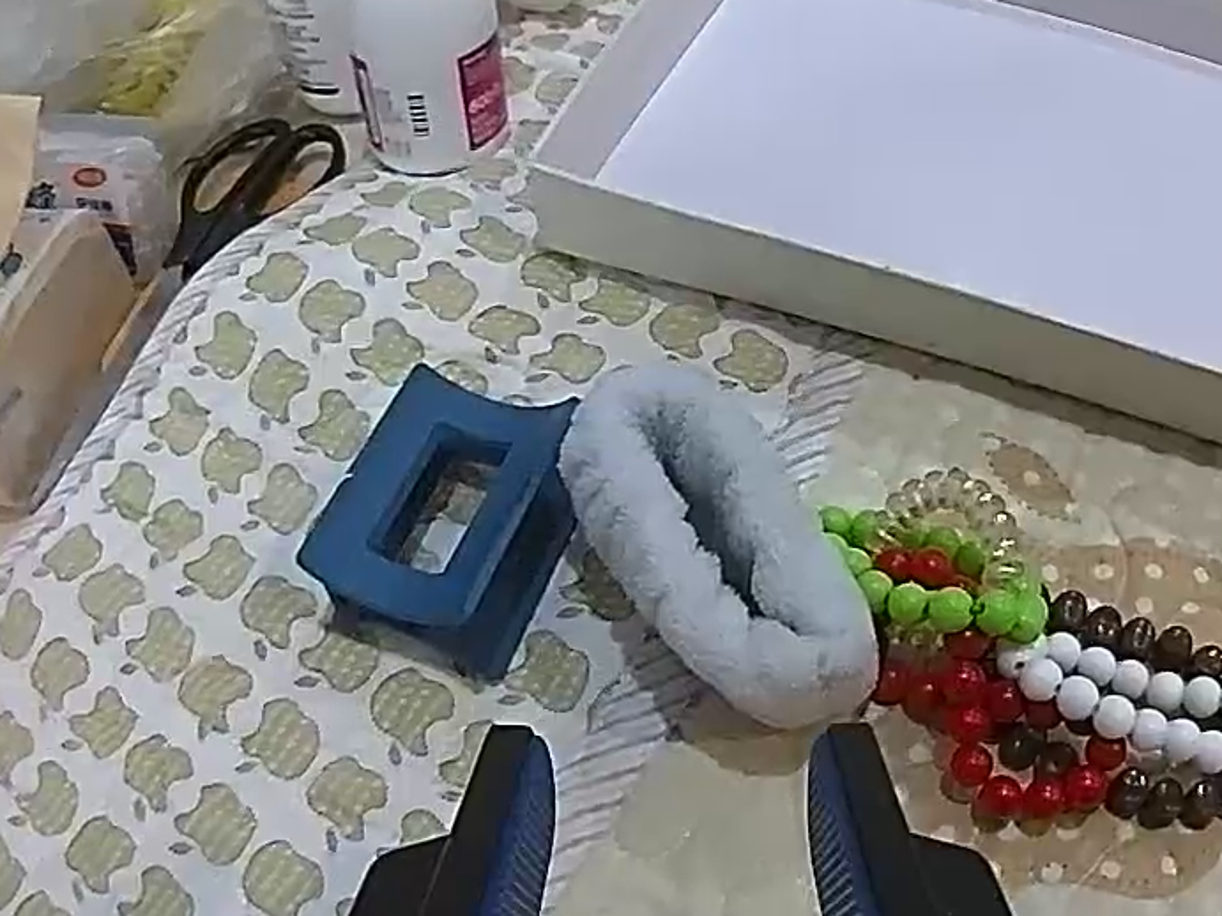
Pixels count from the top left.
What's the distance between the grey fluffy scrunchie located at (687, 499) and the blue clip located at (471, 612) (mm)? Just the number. 53
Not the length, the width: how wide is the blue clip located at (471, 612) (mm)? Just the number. 54
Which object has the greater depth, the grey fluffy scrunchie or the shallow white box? shallow white box
